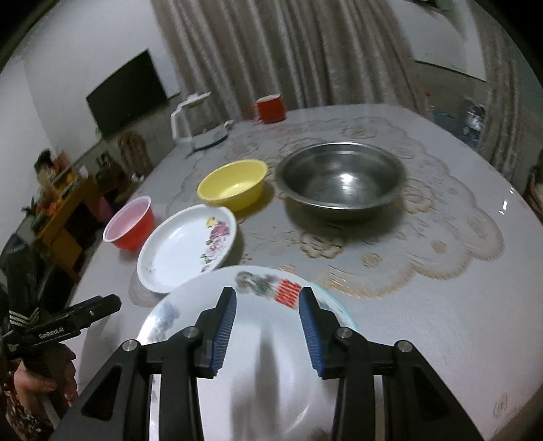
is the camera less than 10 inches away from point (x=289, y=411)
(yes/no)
Yes
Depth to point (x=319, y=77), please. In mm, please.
About 1315 millimetres
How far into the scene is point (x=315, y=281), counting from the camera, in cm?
About 20.7 centimetres
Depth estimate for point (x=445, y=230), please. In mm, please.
About 196 millimetres
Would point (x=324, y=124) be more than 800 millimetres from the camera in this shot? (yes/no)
No
